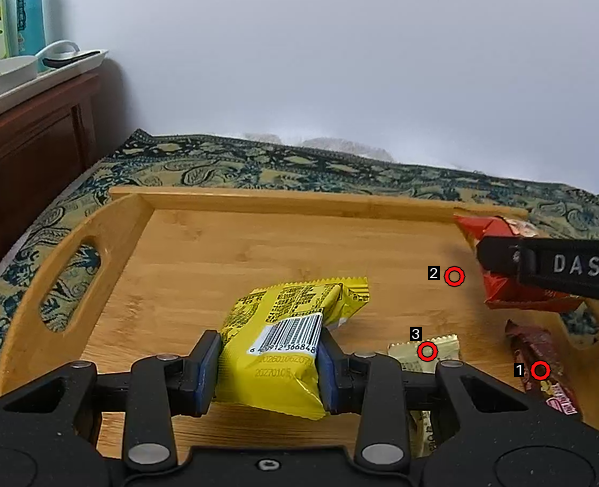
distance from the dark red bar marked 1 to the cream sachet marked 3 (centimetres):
7.0
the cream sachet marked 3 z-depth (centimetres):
20.3
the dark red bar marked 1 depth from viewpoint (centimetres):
18.7
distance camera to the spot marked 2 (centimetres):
27.6
